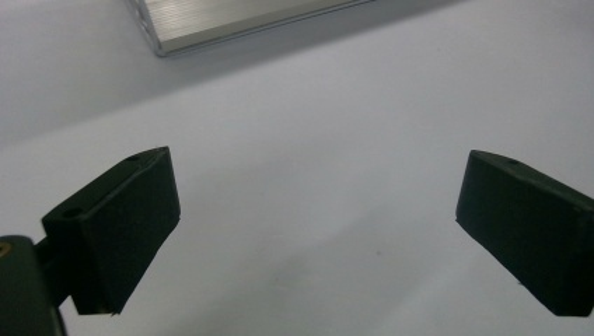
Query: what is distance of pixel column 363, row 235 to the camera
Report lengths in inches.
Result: 6.2
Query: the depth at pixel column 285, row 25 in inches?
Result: 11.1
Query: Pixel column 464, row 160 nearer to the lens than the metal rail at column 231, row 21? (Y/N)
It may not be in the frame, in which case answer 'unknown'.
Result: Y.
